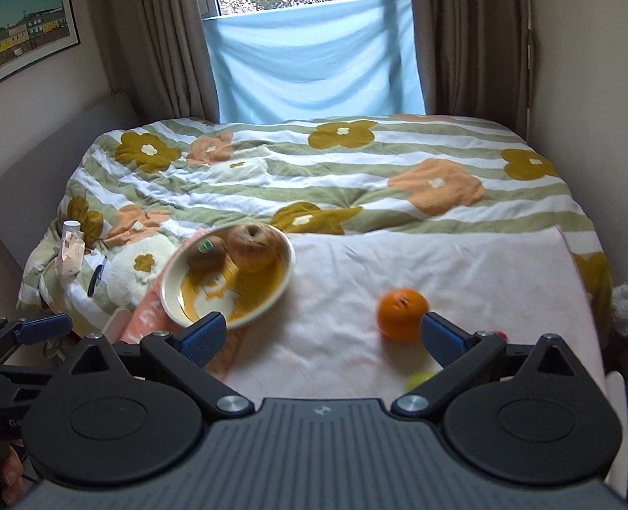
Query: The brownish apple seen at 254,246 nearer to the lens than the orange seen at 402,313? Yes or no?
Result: No.
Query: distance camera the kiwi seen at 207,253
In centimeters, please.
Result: 43.7 cm.
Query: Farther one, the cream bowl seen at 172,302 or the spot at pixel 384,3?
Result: The spot at pixel 384,3.
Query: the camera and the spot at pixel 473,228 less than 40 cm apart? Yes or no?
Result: No.
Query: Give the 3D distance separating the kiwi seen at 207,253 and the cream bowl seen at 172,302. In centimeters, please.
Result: 9.1 cm.
